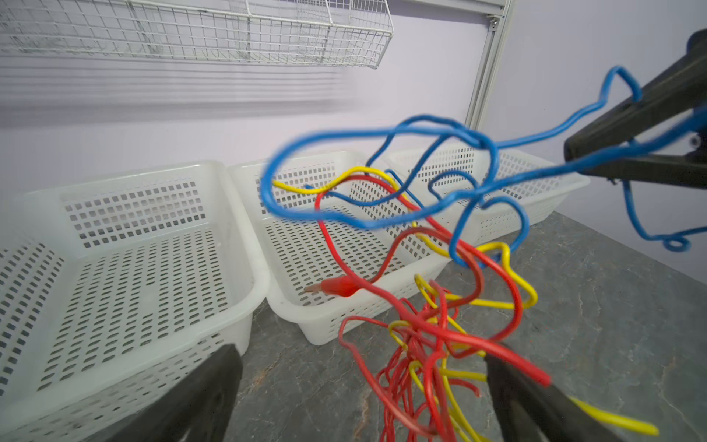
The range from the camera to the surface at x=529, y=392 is 7 cm.
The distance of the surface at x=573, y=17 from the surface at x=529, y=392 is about 78 cm.
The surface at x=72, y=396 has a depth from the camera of 15 cm.
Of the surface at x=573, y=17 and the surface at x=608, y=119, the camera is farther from the surface at x=573, y=17.
